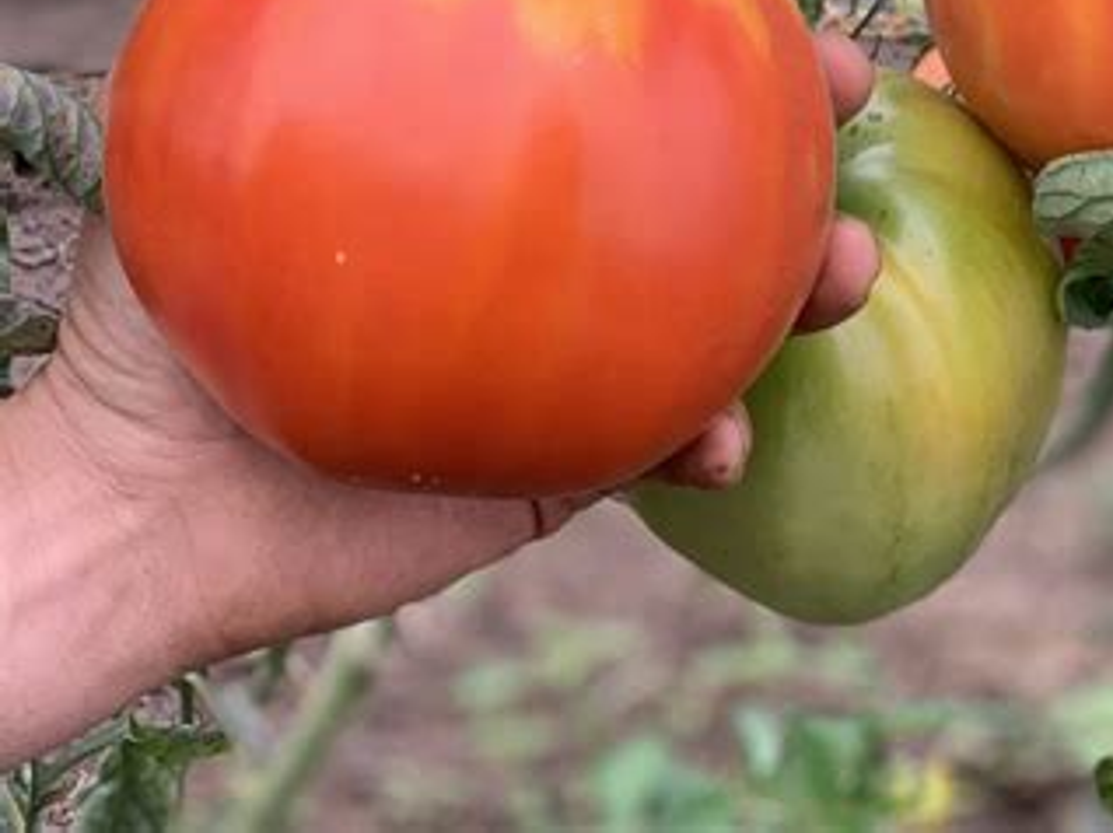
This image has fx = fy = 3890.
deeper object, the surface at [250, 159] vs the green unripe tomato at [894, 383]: the green unripe tomato at [894, 383]
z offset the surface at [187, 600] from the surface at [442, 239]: 16.0 centimeters
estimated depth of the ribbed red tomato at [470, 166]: 59.2 centimeters
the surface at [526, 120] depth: 59.3 centimeters
